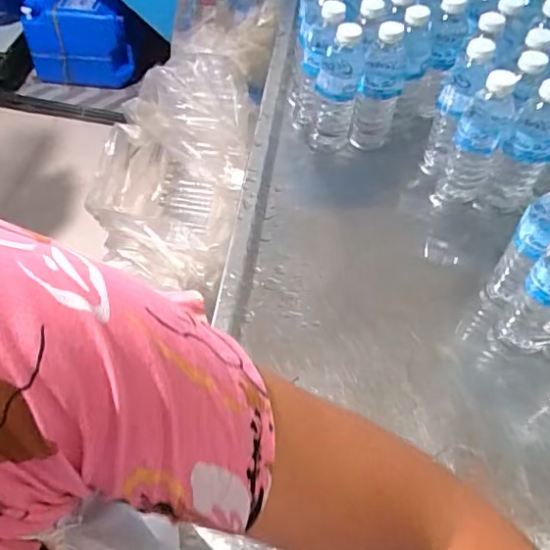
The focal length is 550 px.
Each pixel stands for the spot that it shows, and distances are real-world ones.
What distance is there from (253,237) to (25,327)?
0.570m

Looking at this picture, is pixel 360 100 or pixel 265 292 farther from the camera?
pixel 360 100

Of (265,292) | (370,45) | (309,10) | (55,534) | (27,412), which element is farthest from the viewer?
(309,10)

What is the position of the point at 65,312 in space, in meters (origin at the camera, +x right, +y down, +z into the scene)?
(-0.070, 0.012, 0.178)

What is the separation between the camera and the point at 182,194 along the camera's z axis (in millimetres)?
1411

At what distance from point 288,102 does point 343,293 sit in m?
0.407

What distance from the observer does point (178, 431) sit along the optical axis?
201 millimetres

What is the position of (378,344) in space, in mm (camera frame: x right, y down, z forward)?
(118, 82, 652)

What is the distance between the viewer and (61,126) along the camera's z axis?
8.063 ft

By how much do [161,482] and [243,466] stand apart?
3.4 centimetres

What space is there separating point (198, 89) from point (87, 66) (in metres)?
1.272

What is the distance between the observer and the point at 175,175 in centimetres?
138.9

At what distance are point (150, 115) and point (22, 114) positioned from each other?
1.442 metres

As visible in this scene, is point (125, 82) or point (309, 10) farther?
point (125, 82)

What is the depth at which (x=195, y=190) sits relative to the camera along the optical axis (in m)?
1.383

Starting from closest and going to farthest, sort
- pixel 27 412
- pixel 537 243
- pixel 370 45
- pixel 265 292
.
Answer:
pixel 27 412 → pixel 537 243 → pixel 265 292 → pixel 370 45

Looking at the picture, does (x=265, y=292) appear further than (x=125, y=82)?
No

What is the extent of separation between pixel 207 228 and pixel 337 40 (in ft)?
1.790

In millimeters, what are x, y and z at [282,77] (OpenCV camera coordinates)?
(9, -335, 984)

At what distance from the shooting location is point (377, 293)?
692 mm

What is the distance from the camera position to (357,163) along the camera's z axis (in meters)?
0.893

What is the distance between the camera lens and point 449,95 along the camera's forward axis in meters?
0.781

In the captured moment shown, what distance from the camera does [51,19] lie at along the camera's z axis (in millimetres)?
2402
